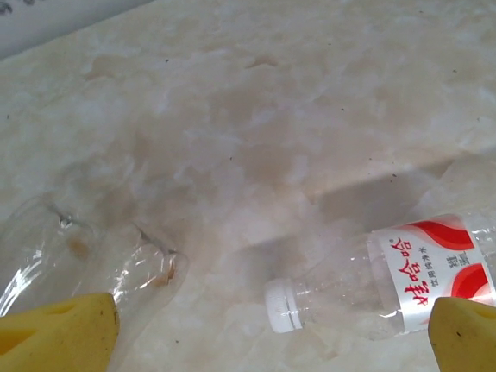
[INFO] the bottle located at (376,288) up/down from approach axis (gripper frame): Down: 2.3 inches
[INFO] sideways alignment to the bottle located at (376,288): Right: 2.2 inches
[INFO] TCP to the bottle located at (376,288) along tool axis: 2.9 inches
